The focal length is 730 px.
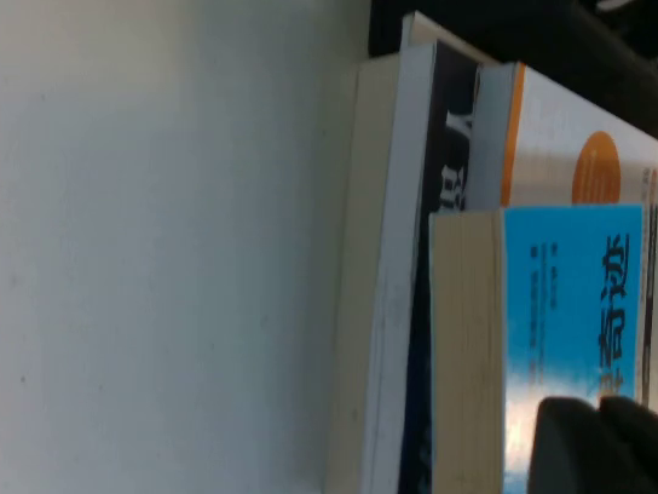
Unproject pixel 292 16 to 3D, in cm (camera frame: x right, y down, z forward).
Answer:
(-1.6, -9.6, 30.9)

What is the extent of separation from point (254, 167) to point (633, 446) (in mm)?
213

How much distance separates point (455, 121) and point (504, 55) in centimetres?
5.8

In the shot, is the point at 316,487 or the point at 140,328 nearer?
the point at 140,328

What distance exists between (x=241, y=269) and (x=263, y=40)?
0.305ft

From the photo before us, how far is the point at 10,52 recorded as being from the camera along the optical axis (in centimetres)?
21.9

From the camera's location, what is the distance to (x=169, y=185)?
25.8 cm

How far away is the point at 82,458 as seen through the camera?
0.227 metres

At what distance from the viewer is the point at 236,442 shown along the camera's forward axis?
27.3 cm

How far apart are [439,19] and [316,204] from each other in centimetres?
9.3

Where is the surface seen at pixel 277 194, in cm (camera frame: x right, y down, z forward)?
(-2.1, -2.1, 29.6)

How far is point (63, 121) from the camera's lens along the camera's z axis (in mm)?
230

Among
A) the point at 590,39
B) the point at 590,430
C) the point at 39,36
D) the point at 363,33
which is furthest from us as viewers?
the point at 363,33

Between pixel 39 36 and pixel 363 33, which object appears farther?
pixel 363 33

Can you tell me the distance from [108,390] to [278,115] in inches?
5.12

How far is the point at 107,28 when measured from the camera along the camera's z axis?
9.62 inches

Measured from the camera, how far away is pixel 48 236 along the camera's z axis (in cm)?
22.3

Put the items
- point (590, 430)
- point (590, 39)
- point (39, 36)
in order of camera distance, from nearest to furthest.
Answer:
point (590, 430) < point (39, 36) < point (590, 39)

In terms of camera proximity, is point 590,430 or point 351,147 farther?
point 351,147

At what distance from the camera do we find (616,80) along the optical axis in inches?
13.14

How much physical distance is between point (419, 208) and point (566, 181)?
79 millimetres

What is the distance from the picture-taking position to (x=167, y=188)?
257 millimetres

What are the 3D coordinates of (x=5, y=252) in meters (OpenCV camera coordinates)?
(-0.095, 0.002, 0.213)
